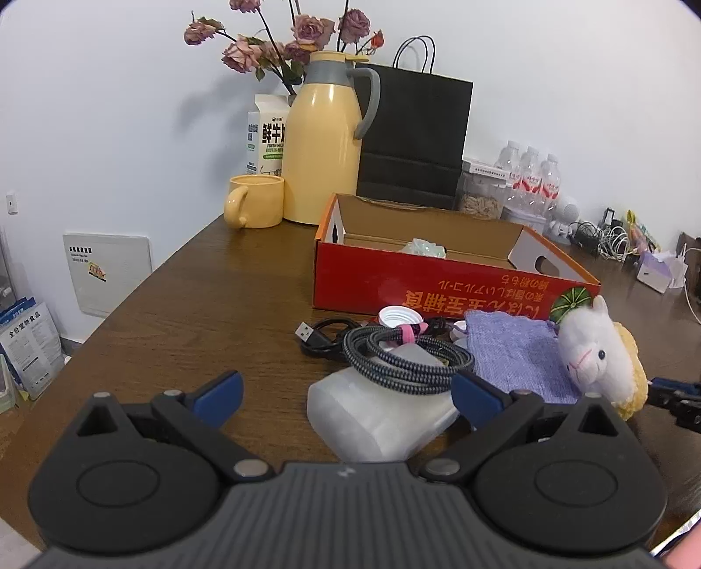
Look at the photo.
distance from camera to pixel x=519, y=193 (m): 0.71
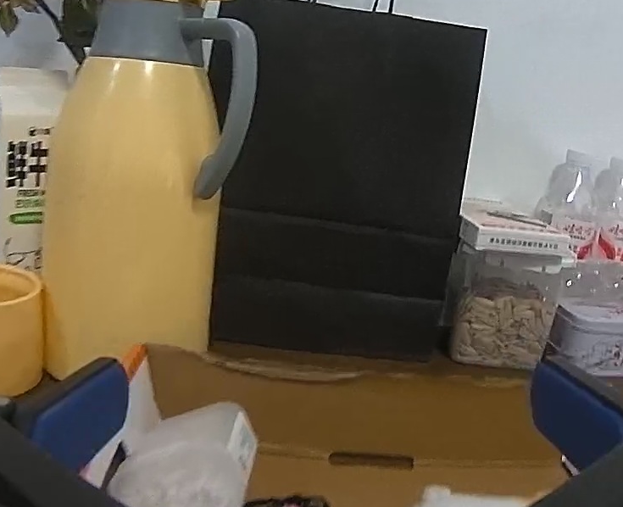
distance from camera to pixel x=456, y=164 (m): 0.57
